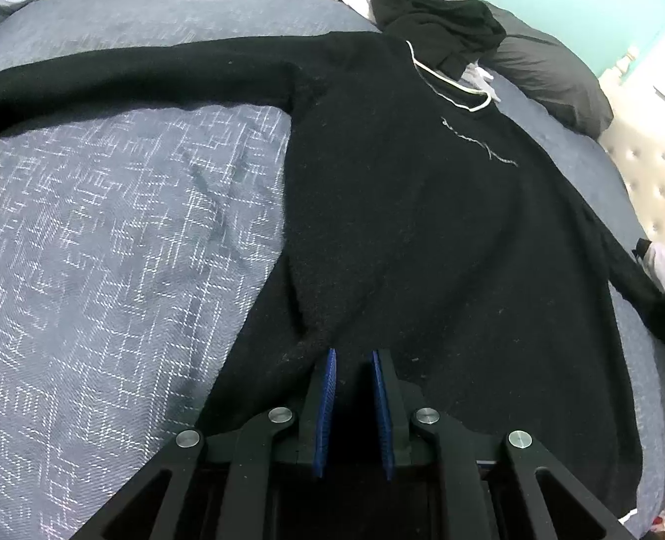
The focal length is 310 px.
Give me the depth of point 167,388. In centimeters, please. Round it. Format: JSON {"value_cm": 10}
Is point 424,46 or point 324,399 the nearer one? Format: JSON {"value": "point 324,399"}
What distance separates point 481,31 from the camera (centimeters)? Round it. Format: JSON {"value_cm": 52}
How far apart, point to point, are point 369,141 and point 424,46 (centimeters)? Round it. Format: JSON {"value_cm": 44}
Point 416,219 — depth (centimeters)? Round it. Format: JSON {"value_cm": 19}
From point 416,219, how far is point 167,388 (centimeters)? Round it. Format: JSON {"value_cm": 17}
